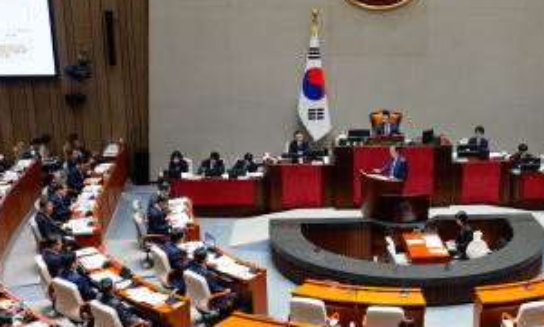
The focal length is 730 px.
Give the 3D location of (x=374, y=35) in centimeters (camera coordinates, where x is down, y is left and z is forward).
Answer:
(-286, -232, 1637)

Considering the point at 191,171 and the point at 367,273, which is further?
the point at 191,171

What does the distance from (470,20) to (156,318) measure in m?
10.5

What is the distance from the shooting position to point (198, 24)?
53.7 ft

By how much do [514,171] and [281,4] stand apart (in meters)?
6.20

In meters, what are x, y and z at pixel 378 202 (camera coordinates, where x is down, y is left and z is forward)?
(0.70, -1.91, 12.96)

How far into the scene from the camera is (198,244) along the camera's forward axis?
11.1 meters

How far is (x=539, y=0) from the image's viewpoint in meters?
16.1

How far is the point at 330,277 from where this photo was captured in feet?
35.5

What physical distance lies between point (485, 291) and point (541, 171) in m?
6.19

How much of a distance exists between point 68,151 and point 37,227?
4.34m

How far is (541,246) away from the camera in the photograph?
37.0 ft

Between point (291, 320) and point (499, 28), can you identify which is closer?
point (291, 320)

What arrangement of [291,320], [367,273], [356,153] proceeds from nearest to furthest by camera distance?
1. [291,320]
2. [367,273]
3. [356,153]

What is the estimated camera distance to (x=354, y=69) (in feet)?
54.2

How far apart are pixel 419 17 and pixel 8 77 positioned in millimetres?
9103

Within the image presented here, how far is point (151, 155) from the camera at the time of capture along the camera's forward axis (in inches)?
673

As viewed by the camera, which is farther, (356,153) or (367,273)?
(356,153)

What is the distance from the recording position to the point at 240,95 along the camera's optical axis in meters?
16.7

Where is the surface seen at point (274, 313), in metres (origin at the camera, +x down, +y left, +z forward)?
(2.13, -0.05, 10.33)

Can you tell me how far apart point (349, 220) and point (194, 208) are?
3.36 meters

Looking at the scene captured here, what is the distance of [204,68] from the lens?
653 inches

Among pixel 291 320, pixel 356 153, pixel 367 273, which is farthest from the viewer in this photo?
pixel 356 153
